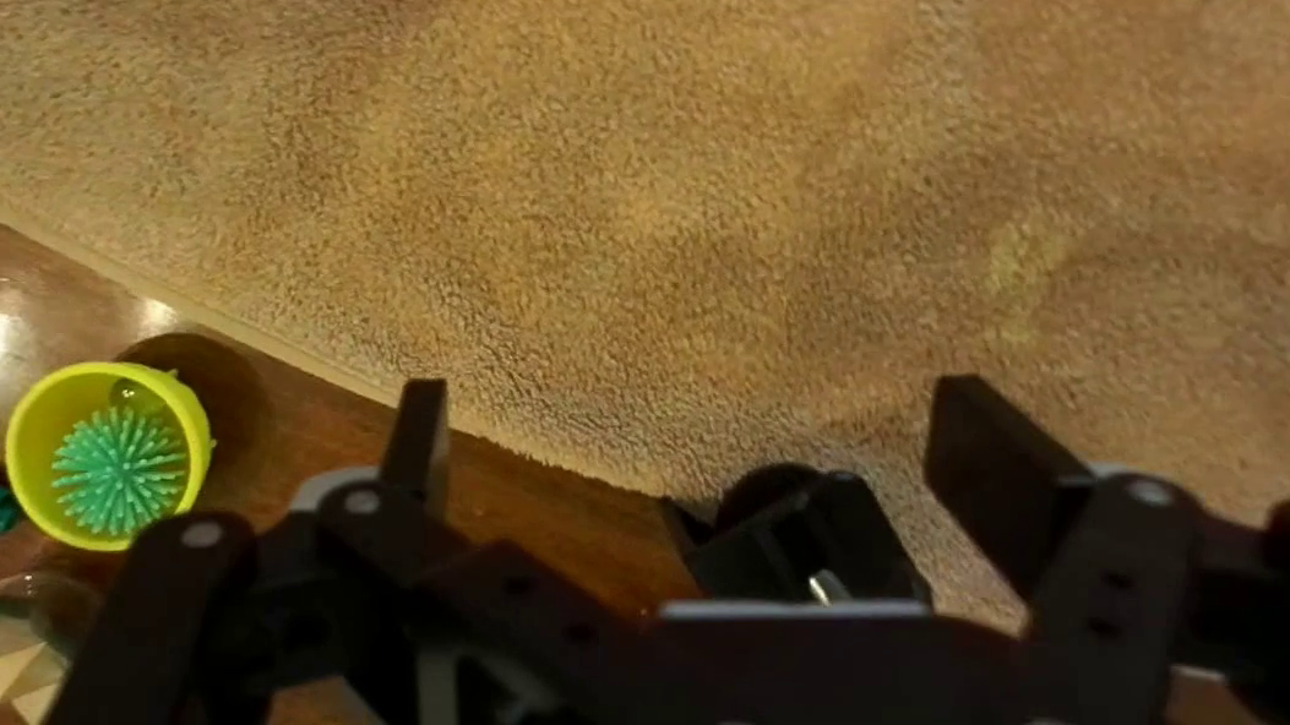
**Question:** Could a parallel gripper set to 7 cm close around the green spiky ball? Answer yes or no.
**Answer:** yes

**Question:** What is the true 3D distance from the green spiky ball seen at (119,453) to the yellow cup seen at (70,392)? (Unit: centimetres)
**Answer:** 2.4 cm

